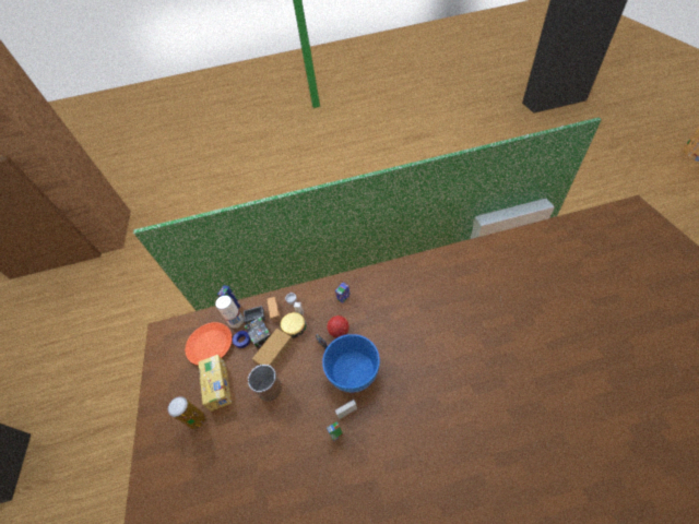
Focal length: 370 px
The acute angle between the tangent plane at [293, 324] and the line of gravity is 89 deg.
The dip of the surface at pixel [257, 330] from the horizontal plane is 0 deg.
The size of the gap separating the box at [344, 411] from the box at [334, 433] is 29 millimeters.
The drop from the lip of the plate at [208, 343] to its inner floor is 14 millimeters.
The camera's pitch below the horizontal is 50 deg.
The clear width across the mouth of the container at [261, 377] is 78 millimeters.
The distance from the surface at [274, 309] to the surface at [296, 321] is 99 millimeters.
